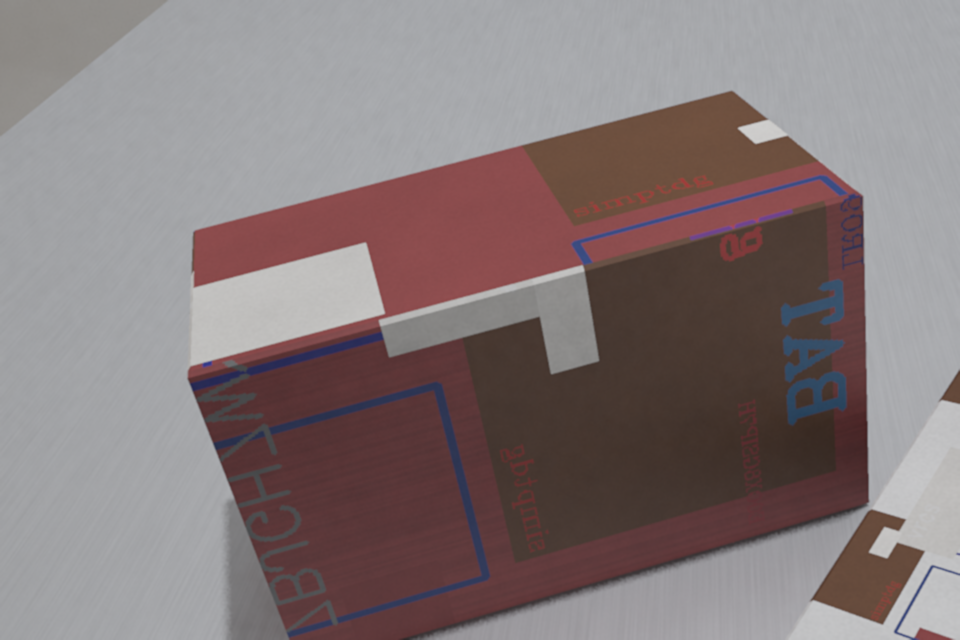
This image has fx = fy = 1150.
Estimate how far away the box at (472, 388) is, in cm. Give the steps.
Actual size ≈ 12.5 cm
Endpoints: (217, 455), (864, 287)
Size in the image = √((864 - 217)² + (455 - 287)²) = 668 px
Distance from the camera = focal length × actual size / size in the image = 1150 × 12.5 / 668 = 21.5 cm
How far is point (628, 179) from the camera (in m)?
0.232
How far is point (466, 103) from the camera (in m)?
0.499
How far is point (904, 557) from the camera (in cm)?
20.3
